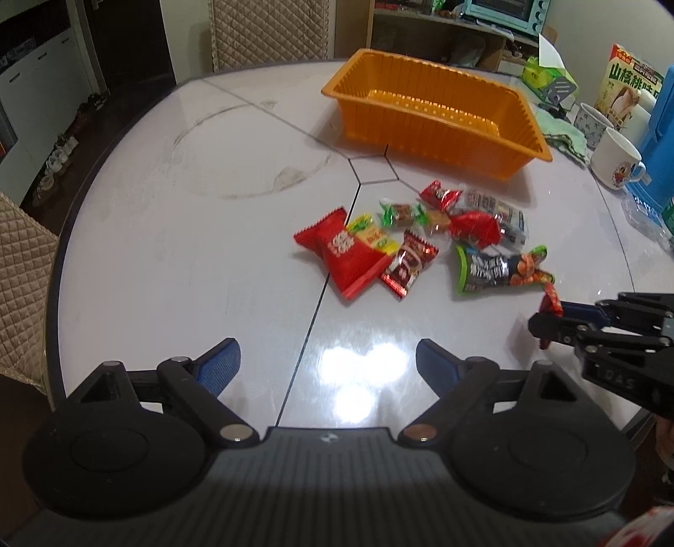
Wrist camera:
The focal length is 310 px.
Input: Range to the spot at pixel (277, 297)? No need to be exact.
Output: That's 248 millimetres.
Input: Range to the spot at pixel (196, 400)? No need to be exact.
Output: That's 71 millimetres.
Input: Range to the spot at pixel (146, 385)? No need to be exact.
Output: That's 83 millimetres.
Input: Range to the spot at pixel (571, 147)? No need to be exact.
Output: That's 391 millimetres.
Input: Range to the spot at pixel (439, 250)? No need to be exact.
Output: That's 279 millimetres.
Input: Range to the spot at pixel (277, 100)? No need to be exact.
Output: That's 430 millimetres.
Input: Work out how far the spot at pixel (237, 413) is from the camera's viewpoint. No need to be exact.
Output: About 195 millimetres from the camera.
